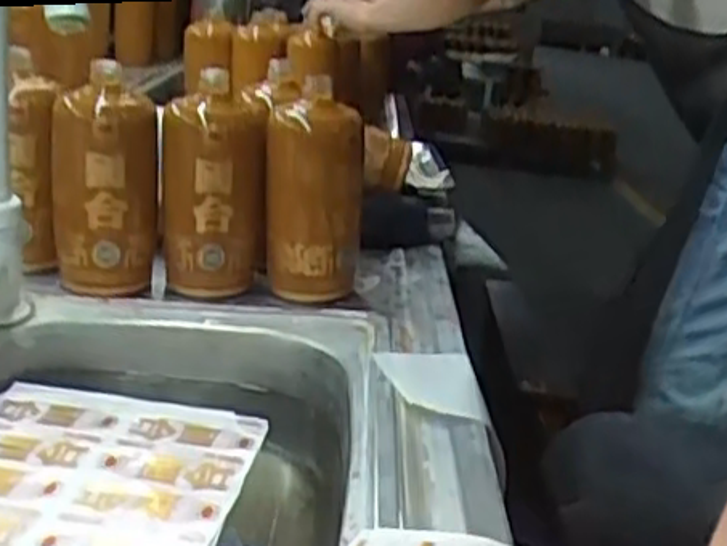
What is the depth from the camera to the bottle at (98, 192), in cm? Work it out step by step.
Edges: (104, 58), (104, 296)
Real size parallel to the image plane ≈ 18.4 cm
Size in the image = 296 - 58 = 238 px
Focal length ≈ 1000 px
Distance from the camera = focal length * real size / size in the image = 1000 * 18.4 / 238 = 77.3 cm
